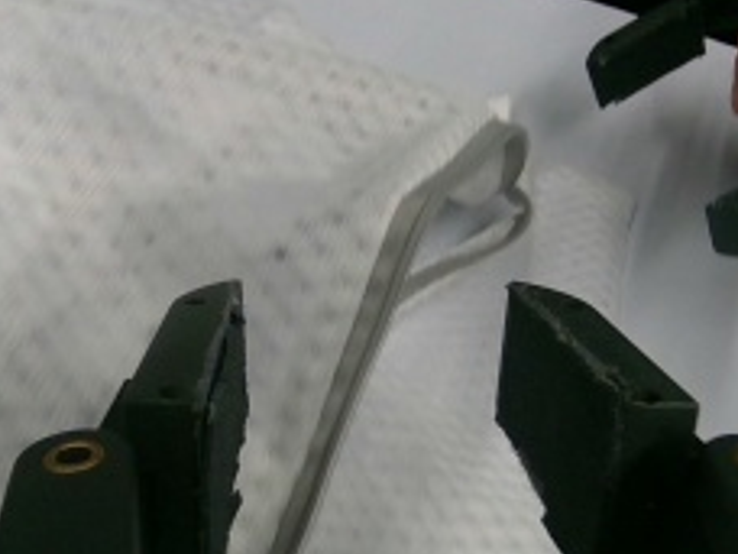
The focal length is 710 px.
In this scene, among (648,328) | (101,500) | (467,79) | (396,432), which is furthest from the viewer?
(467,79)

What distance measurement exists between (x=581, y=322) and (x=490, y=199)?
0.165m

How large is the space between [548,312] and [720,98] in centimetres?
28.4

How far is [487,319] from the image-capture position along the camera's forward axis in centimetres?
23.5

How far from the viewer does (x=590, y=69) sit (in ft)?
0.869

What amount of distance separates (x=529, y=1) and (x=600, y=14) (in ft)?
0.118

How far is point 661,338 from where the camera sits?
243mm

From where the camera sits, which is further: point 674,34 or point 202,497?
point 674,34

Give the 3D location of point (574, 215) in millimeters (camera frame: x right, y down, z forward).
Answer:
(76, -23, 271)

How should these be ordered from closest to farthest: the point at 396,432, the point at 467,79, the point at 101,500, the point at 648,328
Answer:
the point at 101,500, the point at 396,432, the point at 648,328, the point at 467,79

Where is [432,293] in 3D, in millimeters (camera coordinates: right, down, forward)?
(20, 6, 236)

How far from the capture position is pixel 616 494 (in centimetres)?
7.6

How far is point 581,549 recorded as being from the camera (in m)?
0.082

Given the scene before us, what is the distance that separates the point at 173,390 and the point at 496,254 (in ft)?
0.629

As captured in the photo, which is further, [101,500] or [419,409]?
[419,409]

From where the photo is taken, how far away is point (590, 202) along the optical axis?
27.6 cm

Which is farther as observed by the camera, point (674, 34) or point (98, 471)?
point (674, 34)

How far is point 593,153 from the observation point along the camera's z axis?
29.5 cm

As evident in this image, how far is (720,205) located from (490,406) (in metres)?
0.085

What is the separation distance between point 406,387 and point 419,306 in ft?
0.109

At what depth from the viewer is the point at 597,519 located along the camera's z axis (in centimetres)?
7.8

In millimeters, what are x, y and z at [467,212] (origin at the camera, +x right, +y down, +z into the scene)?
(34, -23, 251)

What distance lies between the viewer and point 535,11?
0.356 m
